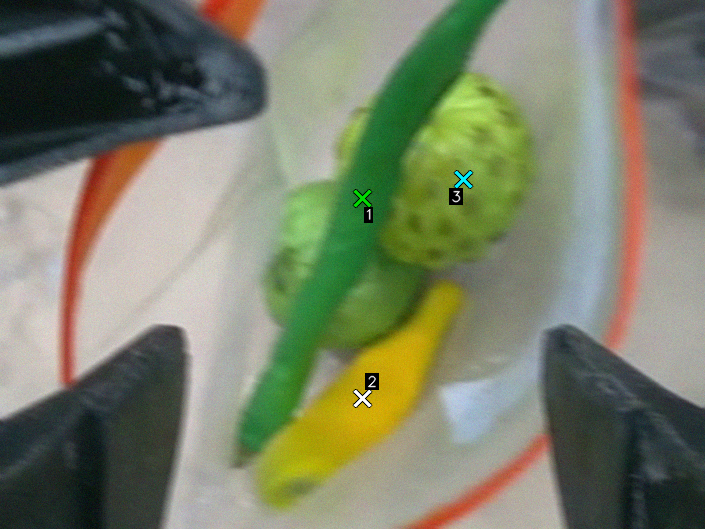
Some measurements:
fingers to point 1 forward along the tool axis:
10.6 cm
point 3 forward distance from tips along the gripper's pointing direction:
12.8 cm
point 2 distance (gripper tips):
16.6 cm
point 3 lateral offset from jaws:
right: 3.4 cm
